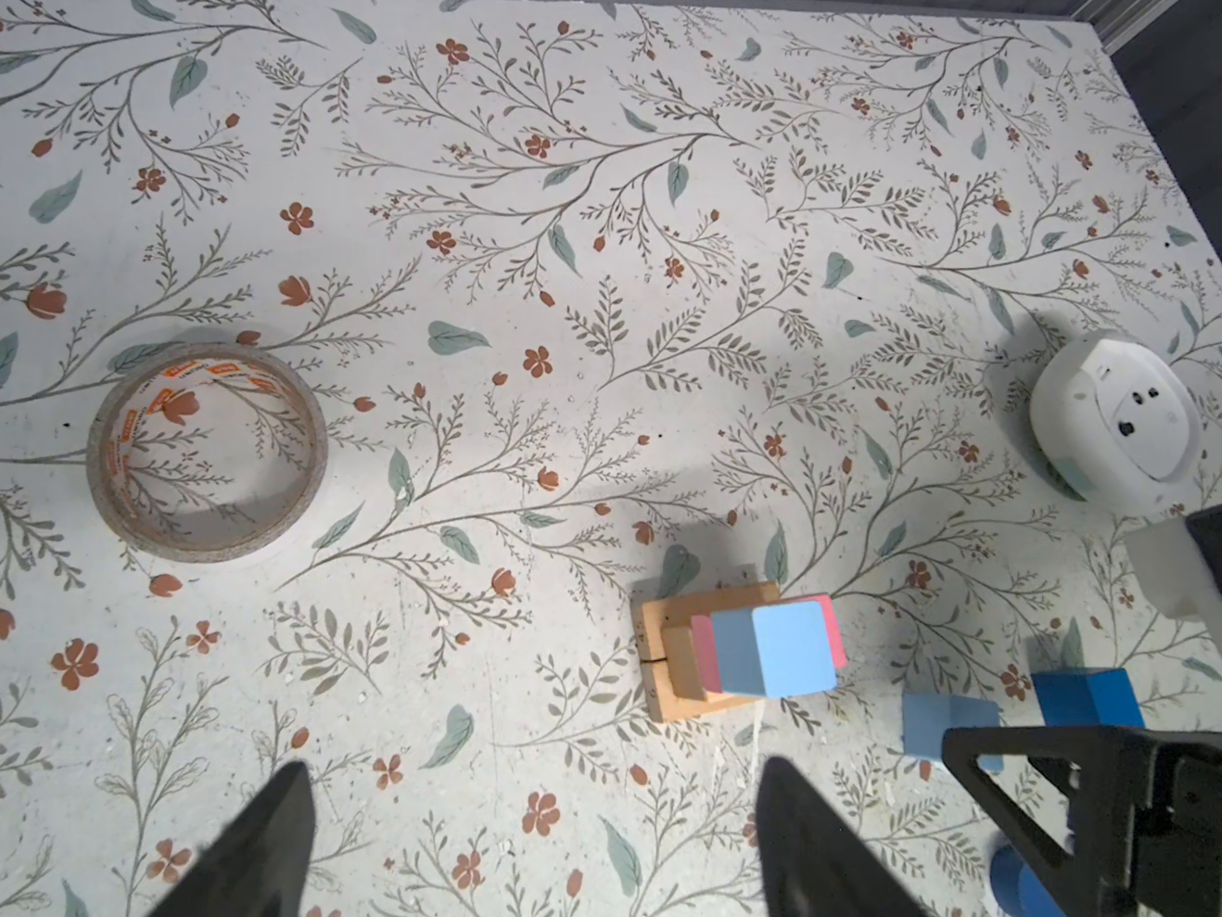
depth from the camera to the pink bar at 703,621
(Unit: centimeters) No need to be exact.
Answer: Roughly 26 cm
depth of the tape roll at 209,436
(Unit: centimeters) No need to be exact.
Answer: Roughly 28 cm
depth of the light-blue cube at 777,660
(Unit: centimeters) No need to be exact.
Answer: Roughly 22 cm
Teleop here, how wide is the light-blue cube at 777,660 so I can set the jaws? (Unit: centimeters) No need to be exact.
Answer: Roughly 4 cm
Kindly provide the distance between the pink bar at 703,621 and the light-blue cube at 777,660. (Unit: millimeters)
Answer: Roughly 38 mm
